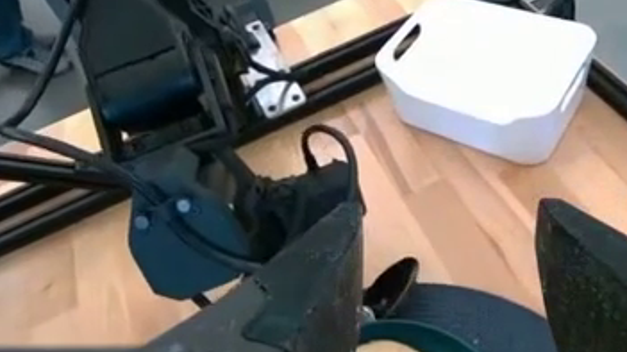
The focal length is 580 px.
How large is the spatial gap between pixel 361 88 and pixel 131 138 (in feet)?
1.272

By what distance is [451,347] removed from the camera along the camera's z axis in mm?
443

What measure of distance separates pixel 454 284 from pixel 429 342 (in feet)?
0.213

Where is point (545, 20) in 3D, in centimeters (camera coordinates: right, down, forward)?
(23.5, -15.7, 55.6)

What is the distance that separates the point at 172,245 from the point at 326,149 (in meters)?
0.341

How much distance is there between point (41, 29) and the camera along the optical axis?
8.548 ft

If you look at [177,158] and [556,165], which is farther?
[556,165]

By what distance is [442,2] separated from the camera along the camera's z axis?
0.624 m

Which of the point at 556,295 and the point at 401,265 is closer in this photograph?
the point at 556,295

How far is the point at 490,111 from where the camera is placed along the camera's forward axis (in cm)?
53.1

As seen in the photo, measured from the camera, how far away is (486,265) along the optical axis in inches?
19.84

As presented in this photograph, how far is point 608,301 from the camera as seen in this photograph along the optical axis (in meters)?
0.074

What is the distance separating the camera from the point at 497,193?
0.545 metres

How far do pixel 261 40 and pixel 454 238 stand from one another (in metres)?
0.382

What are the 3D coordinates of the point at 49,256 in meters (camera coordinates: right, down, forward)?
(-0.278, 0.084, 0.666)

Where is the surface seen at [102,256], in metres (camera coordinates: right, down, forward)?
(-0.216, 0.082, 0.643)

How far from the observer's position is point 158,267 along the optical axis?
1.085 feet

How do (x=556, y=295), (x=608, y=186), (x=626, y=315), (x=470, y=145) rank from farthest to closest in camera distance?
(x=470, y=145) > (x=608, y=186) > (x=556, y=295) > (x=626, y=315)

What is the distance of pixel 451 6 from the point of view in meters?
0.618

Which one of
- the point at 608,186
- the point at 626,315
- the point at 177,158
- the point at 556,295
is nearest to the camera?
the point at 626,315

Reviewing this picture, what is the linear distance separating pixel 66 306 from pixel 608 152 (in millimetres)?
553

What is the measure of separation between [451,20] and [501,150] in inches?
6.37

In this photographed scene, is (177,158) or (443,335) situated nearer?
(177,158)
